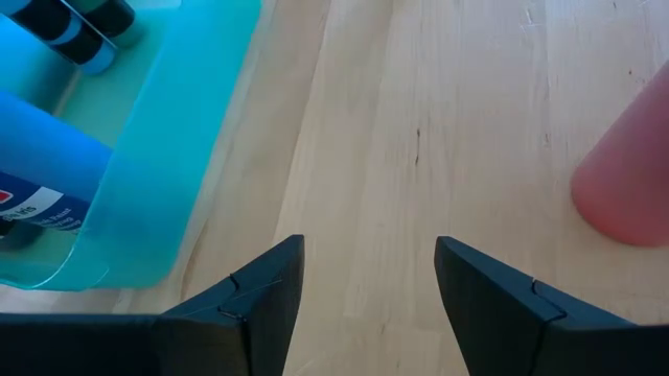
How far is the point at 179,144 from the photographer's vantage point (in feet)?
0.63

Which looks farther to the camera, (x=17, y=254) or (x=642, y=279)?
(x=17, y=254)

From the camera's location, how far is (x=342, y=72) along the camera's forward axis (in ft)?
0.73

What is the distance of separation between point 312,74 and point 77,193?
0.15m

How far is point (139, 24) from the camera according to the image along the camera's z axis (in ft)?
0.96

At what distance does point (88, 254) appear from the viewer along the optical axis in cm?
14.5

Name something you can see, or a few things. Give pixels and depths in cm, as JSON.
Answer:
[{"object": "pink bottle", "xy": [627, 179], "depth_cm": 12.0}, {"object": "tray", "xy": [157, 179], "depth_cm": 17.8}]

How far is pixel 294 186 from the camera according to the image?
7.89 inches

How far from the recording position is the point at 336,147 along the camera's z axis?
0.20 metres

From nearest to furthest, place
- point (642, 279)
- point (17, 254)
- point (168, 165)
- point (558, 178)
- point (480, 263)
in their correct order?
point (480, 263) → point (642, 279) → point (558, 178) → point (168, 165) → point (17, 254)

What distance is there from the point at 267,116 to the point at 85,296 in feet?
0.53

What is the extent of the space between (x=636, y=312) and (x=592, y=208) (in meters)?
0.04

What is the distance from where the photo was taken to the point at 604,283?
0.14 m

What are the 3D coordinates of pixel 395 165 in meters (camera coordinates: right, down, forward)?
(0.032, -0.014, 0.188)

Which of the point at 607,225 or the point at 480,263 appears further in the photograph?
the point at 607,225

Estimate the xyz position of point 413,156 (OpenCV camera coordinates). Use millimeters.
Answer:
(42, -19, 187)

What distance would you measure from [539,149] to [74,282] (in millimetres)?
226

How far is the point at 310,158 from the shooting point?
205mm
